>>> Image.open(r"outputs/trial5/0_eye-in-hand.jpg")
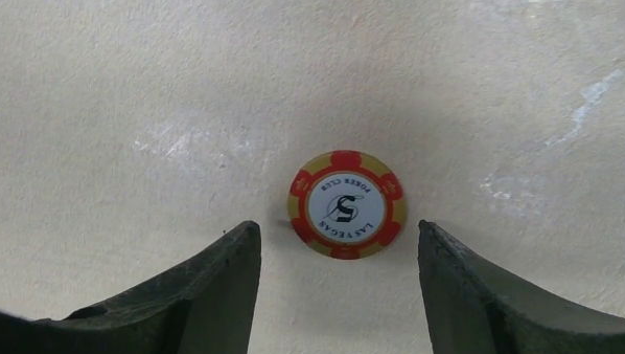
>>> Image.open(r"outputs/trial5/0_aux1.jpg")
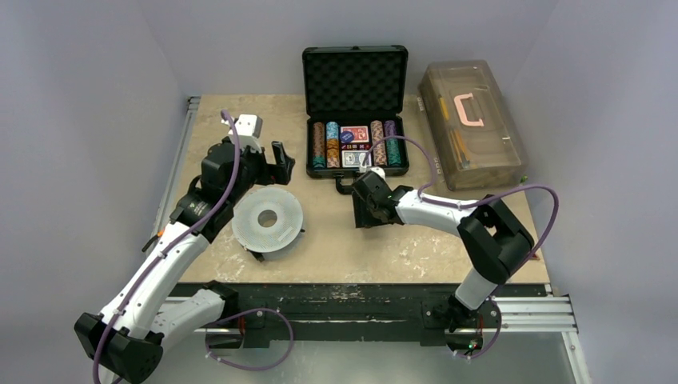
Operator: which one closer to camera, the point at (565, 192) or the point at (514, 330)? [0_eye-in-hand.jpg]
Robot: the point at (514, 330)
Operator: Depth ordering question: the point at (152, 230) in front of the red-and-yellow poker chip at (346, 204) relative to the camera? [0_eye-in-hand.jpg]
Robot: no
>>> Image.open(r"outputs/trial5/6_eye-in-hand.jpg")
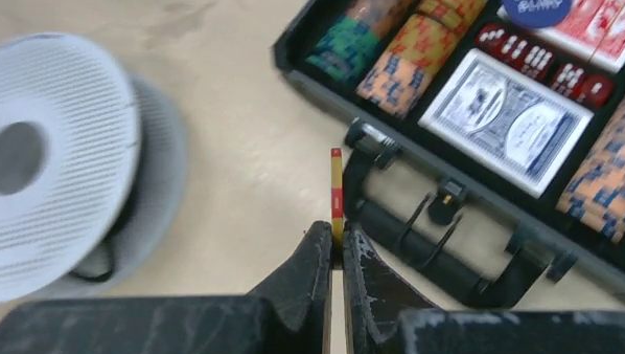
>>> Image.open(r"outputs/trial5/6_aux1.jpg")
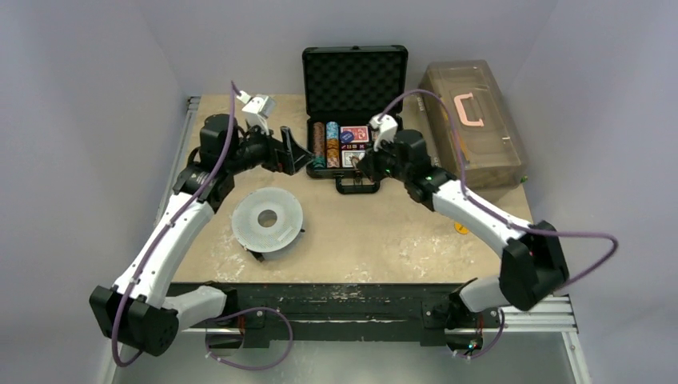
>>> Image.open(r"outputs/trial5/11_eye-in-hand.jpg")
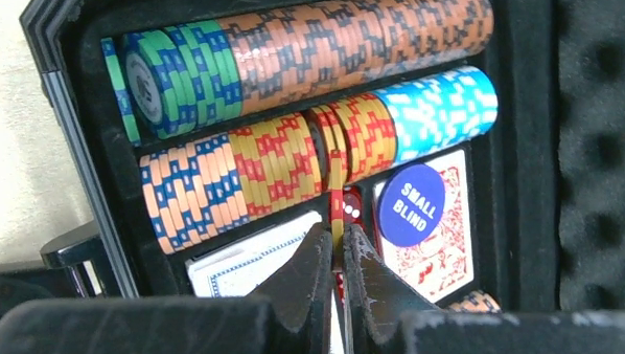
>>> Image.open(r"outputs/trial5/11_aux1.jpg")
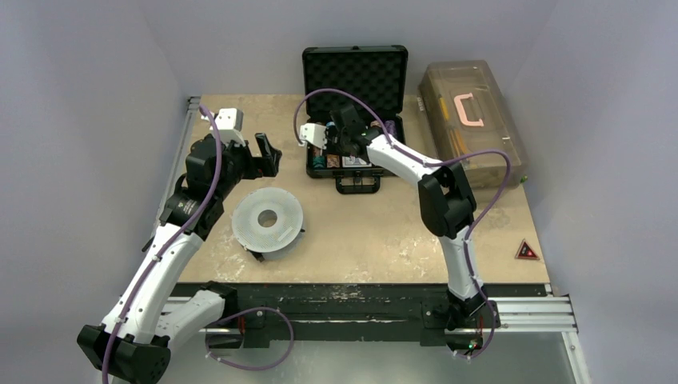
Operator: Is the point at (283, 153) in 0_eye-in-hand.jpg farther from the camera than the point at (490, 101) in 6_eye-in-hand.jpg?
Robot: no
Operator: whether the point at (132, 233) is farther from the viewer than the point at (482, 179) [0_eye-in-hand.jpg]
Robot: yes
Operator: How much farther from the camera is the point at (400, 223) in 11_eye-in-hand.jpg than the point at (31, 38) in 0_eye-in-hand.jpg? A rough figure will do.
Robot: 96mm
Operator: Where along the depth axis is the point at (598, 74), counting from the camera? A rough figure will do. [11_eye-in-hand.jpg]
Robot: roughly 227mm
